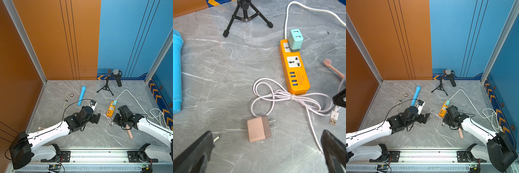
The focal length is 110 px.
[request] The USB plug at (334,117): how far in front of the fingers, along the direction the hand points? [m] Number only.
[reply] 0.111
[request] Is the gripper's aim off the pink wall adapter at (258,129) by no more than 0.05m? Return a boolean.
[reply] false
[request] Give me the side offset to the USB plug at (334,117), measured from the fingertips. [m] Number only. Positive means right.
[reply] 0.143
